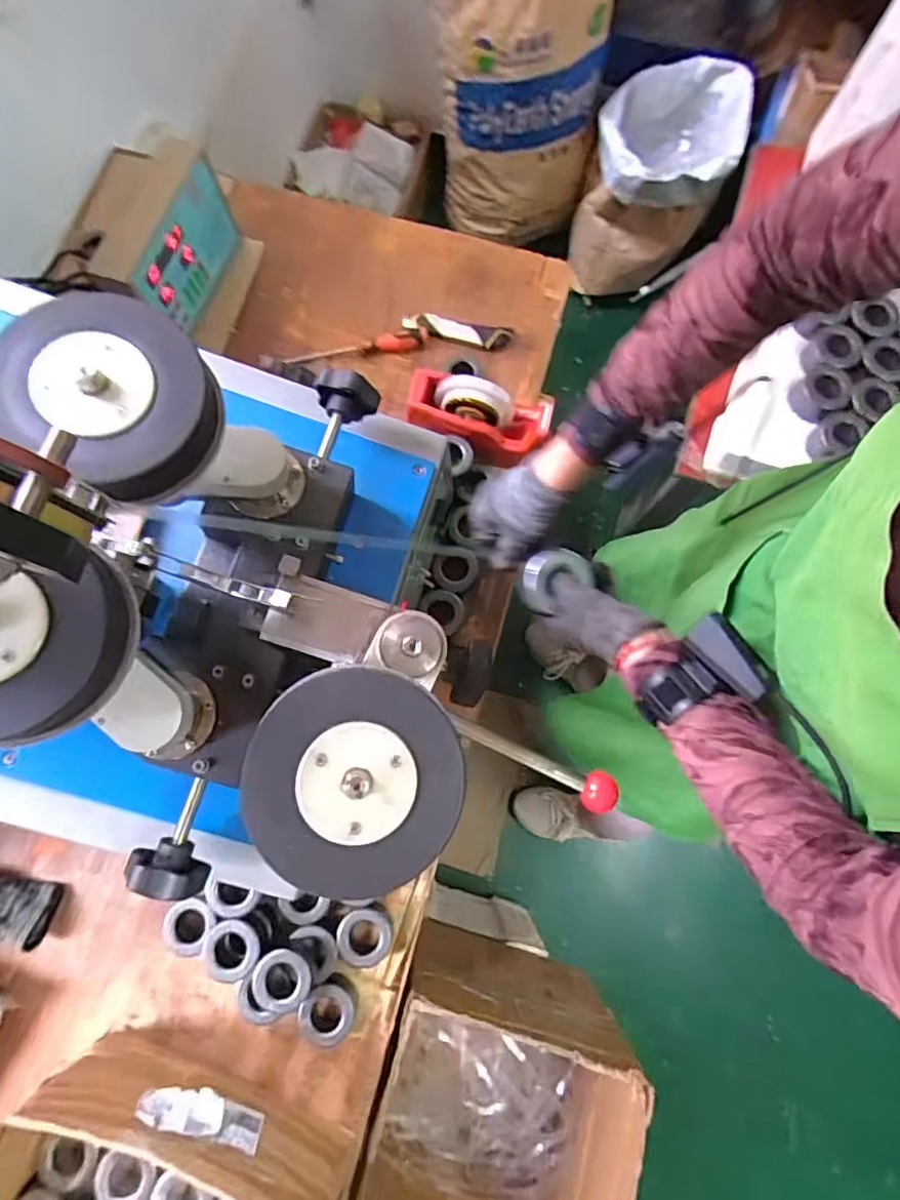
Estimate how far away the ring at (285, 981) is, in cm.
62.5
